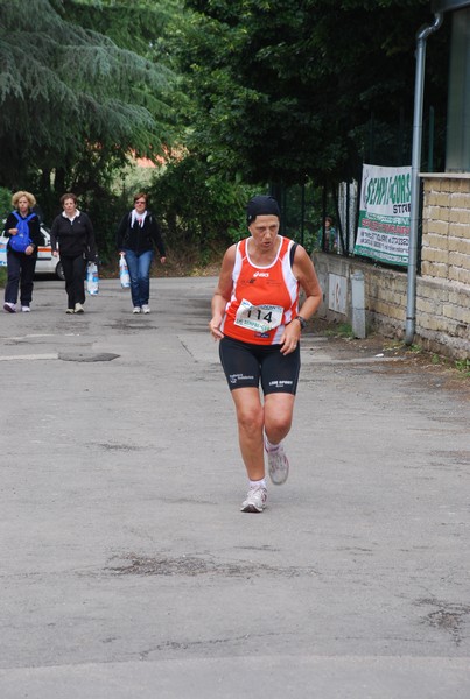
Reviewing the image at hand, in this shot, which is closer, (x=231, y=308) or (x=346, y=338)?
(x=231, y=308)

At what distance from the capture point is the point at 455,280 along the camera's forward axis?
48.6ft

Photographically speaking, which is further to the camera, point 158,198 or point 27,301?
point 158,198

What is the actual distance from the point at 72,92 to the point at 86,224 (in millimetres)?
12981

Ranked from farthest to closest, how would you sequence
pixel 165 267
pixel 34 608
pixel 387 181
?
pixel 165 267 > pixel 387 181 > pixel 34 608

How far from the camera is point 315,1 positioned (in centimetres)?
1614

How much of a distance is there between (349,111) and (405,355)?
211 inches

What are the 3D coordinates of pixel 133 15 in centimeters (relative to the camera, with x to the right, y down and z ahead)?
(-282, -929, 3828)

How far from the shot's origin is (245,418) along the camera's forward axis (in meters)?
7.59

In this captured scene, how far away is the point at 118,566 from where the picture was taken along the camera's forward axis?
20.6ft

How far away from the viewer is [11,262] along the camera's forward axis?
68.2ft

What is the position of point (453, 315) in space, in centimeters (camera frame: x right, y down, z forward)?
(230, -36, 1453)

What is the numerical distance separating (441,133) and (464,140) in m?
1.86

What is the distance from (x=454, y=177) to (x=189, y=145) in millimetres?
13216

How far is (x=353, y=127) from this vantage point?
19.7 m

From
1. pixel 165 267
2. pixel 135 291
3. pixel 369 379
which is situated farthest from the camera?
pixel 165 267

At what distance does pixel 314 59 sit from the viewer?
725 inches

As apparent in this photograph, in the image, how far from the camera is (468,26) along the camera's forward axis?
14977 millimetres

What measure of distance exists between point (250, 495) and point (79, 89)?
26931 millimetres

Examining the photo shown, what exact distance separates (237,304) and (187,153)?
115 ft

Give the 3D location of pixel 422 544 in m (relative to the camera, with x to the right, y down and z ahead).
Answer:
(0.93, 0.97, 6.82)

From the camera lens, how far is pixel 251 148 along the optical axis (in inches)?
775

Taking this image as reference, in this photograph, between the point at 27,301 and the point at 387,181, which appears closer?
the point at 387,181
